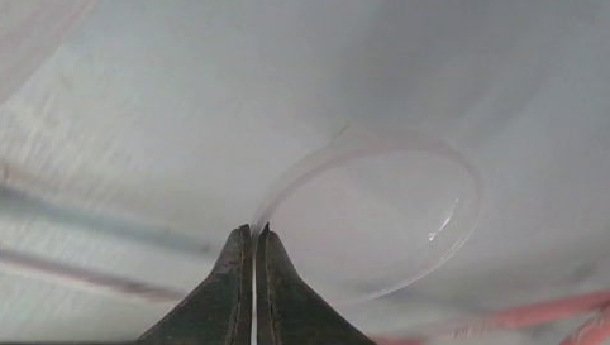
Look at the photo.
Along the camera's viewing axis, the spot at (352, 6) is 167 mm out.
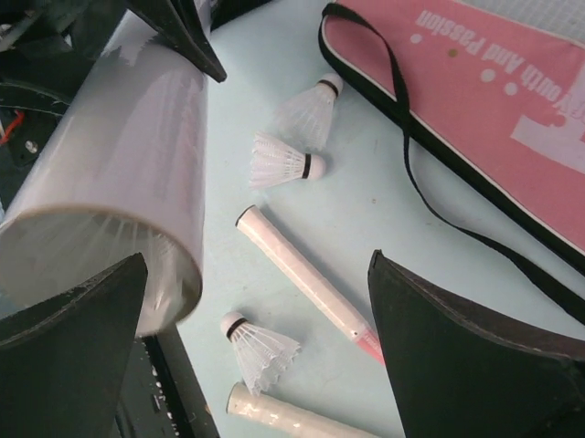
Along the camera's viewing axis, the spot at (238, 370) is 401 mm out.
